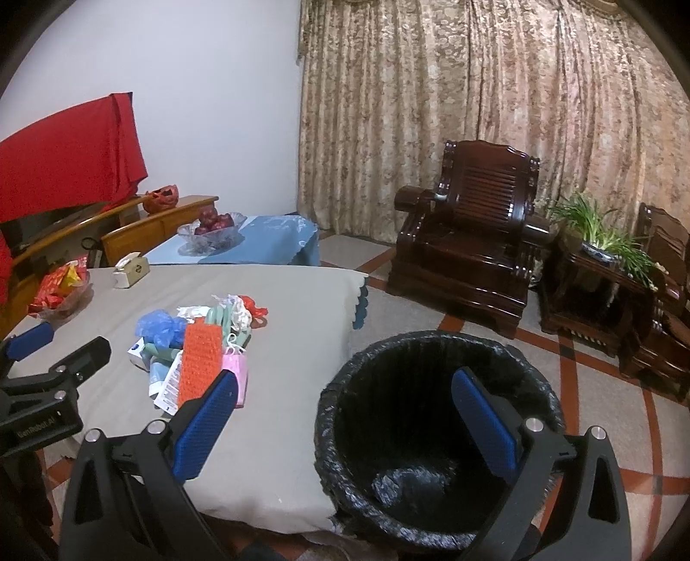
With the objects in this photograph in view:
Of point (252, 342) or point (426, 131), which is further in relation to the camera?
point (426, 131)

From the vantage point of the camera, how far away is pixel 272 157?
7.360 ft

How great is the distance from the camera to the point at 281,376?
0.383m

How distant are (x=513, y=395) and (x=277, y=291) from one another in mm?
524

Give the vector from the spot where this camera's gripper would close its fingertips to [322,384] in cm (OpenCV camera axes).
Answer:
(-3.5, 9.4, 24.3)

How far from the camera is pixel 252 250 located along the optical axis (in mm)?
830

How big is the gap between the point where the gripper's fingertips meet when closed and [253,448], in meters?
0.238

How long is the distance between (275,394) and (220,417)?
0.912 ft

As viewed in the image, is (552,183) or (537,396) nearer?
(537,396)

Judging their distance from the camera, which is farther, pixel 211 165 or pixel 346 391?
pixel 211 165

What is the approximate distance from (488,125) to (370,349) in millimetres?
1924

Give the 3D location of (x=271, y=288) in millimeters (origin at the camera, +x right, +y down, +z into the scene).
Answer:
(-176, -14, 613)

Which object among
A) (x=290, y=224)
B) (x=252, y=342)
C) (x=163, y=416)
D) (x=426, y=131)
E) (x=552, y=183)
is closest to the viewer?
(x=163, y=416)

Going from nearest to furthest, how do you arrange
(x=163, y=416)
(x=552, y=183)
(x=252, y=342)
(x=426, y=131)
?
(x=163, y=416), (x=252, y=342), (x=552, y=183), (x=426, y=131)

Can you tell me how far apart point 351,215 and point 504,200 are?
1432 millimetres

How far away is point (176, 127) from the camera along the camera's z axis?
1351 millimetres

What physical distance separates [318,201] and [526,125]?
2.069m

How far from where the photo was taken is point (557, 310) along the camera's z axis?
3.830 ft

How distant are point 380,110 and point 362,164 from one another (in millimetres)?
537

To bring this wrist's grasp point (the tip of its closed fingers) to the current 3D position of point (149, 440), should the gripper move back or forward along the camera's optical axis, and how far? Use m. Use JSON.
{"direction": "back", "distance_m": 0.073}

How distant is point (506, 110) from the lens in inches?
50.79

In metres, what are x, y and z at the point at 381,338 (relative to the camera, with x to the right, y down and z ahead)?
(0.167, 0.206, 1.234)

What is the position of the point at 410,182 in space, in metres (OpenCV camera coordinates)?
(0.547, -0.948, 2.052)

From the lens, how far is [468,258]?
1216 mm

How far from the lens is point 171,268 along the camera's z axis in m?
0.721

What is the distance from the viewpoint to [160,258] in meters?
0.799

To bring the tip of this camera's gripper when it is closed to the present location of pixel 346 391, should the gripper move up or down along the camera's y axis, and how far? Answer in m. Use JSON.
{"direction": "down", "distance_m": 0.090}
